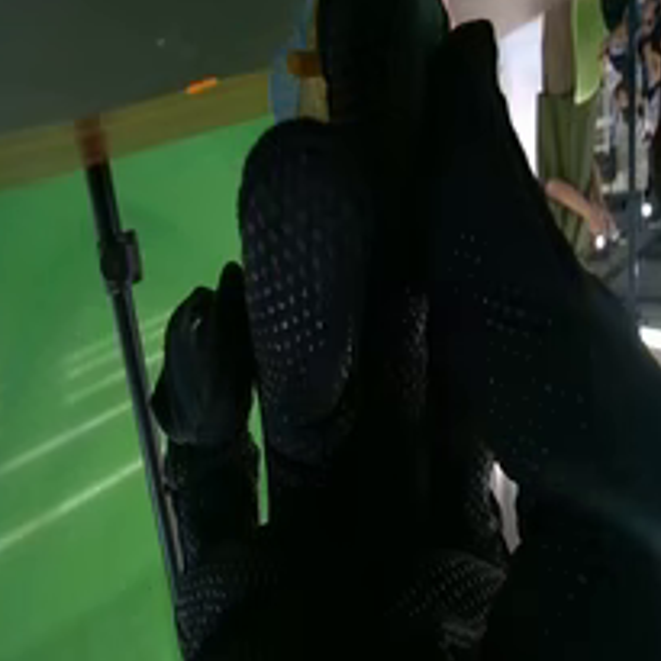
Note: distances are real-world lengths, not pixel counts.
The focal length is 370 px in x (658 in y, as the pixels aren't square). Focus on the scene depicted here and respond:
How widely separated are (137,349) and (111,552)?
965mm

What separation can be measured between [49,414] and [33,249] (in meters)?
0.264

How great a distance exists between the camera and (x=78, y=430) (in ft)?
3.529

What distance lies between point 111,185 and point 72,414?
917 millimetres

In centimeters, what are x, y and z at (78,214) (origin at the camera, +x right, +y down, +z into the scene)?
(-72.7, -18.9, 105.4)

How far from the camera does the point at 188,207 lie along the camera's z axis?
1143 millimetres

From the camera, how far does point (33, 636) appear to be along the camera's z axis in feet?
3.436

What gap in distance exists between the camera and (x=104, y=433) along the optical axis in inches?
43.43

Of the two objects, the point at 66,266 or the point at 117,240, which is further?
the point at 66,266

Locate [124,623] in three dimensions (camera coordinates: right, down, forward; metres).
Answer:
(-0.657, 0.526, 1.160)

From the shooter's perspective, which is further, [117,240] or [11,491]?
[11,491]

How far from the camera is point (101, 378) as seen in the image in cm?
109.4

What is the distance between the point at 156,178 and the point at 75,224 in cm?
23.2

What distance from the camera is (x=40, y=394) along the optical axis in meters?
1.033

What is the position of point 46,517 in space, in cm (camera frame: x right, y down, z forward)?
(-81.5, 30.2, 104.9)

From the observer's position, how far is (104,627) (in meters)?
1.136

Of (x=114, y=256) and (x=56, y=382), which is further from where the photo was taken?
(x=56, y=382)

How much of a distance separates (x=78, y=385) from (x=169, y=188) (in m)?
0.417

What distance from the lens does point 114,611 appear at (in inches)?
45.10

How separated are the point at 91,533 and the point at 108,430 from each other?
18.1 cm

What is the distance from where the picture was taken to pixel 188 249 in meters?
1.148
